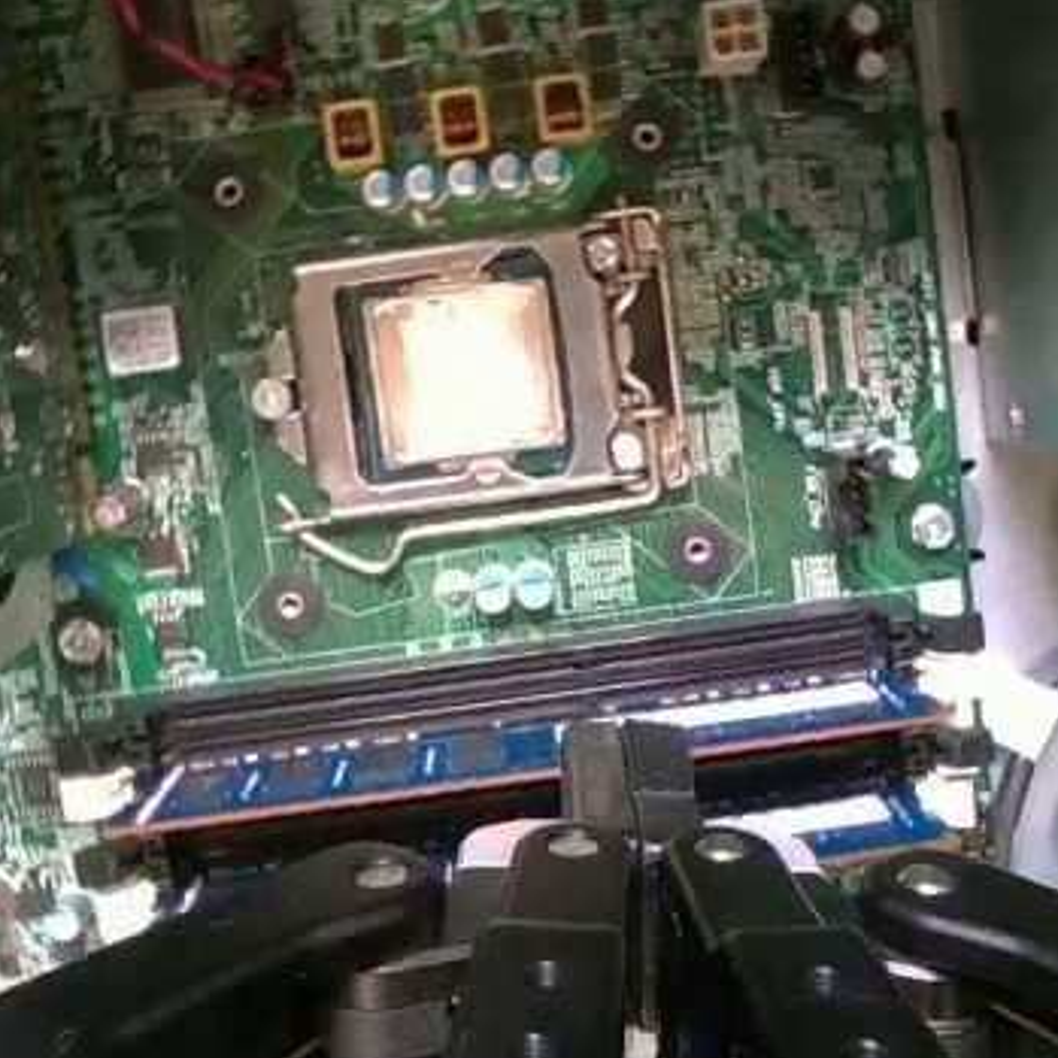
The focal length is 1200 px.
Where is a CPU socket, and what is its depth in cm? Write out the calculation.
Position in the image: (480, 380)
Edge pixels: (264, 417), (674, 351)
Apparent span = √((674 - 264)² + (417 - 351)²) = 415 px
Physical span ≈ 7.4 cm
Depth = focal length · physical span / apparent span = 1200 · 7.4 / 415 = 21.4 cm
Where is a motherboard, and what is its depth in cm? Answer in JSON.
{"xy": [304, 177], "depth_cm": 21.3}
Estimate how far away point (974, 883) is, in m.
0.110
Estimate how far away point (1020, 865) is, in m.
0.234
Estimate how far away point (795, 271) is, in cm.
21.6
